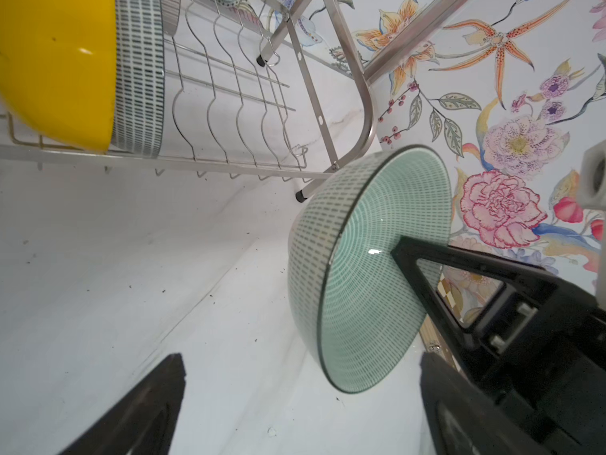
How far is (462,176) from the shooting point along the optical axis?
1.936 ft

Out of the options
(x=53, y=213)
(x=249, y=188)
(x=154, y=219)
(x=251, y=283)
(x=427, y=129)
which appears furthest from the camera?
(x=427, y=129)

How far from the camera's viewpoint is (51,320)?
189 millimetres

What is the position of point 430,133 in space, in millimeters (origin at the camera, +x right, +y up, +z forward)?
(302, 207, 630)

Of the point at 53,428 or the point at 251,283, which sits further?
the point at 251,283

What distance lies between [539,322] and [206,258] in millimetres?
255

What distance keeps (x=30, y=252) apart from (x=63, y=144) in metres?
0.086

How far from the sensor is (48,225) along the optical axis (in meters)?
0.203

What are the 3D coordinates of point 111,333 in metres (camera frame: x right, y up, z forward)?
(-0.145, -0.075, 0.208)

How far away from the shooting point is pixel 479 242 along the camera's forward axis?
0.578 meters

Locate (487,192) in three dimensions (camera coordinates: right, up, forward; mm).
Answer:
(385, 69, 560)

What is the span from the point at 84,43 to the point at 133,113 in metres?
0.036

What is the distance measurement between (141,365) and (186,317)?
1.79 inches

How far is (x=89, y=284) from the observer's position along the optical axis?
0.208 meters

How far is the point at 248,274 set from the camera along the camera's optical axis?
299 millimetres

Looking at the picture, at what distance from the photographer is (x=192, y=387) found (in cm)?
23.2

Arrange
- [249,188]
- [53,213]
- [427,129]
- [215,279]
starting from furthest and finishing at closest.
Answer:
[427,129] → [249,188] → [215,279] → [53,213]

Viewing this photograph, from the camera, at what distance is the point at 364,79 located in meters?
0.301

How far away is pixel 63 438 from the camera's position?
17.7 centimetres

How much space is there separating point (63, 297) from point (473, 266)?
27.2cm

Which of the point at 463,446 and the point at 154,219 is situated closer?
the point at 463,446

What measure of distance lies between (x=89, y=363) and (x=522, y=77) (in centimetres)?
74.2

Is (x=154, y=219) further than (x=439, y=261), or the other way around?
(x=154, y=219)
